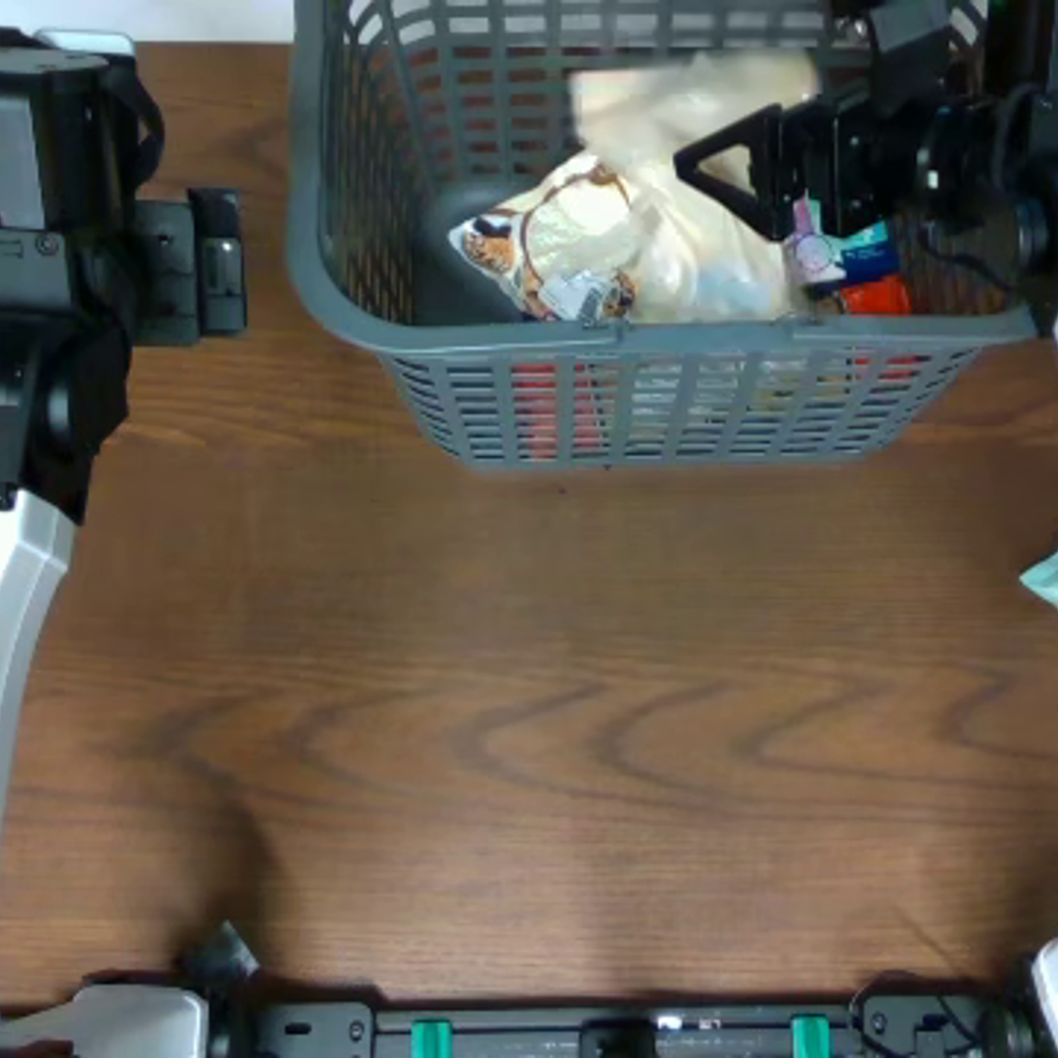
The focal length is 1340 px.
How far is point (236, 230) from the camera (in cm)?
61.6
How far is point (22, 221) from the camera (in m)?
0.451
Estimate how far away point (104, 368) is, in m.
0.456
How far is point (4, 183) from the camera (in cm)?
44.5
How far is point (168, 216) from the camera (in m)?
0.581
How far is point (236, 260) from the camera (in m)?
0.616
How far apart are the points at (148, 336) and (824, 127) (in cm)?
33.8
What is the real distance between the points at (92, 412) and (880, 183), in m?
0.414
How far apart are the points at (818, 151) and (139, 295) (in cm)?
33.7
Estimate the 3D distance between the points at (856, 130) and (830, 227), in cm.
4.9
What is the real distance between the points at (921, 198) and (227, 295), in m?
0.339
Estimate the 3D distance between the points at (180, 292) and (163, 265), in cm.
1.4
